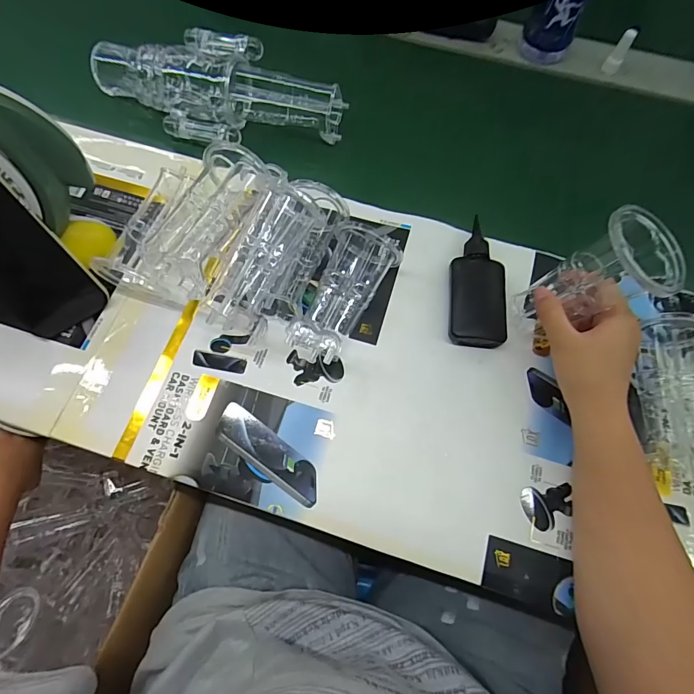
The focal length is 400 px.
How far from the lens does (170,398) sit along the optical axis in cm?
37.9

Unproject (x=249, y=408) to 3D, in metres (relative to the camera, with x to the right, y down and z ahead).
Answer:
(-0.092, 0.057, 0.378)

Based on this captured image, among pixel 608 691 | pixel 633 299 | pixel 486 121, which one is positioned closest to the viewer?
pixel 608 691

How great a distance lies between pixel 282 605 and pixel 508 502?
238mm

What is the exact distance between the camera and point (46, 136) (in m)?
0.33

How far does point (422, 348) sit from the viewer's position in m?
0.40

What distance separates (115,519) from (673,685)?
0.64m

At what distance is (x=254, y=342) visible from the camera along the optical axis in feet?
1.31

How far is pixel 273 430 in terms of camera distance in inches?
14.62

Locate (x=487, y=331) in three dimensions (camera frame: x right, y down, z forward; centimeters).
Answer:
(13.8, -1.6, 39.7)

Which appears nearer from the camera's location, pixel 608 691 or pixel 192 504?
pixel 608 691

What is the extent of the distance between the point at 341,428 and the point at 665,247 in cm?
29.5

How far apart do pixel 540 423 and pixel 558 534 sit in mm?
95

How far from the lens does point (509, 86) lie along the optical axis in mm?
609

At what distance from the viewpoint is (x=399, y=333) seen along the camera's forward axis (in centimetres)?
40.5

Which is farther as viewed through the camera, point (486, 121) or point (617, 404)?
point (486, 121)

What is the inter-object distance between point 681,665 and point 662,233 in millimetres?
299

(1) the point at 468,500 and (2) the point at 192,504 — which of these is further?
(2) the point at 192,504

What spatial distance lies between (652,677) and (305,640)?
274 mm

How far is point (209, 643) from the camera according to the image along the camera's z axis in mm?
385

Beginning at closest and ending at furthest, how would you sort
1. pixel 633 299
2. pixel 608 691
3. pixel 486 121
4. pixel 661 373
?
pixel 608 691
pixel 661 373
pixel 633 299
pixel 486 121

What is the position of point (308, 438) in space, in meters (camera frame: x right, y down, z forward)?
(-0.036, 0.084, 0.370)

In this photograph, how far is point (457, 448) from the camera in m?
0.37
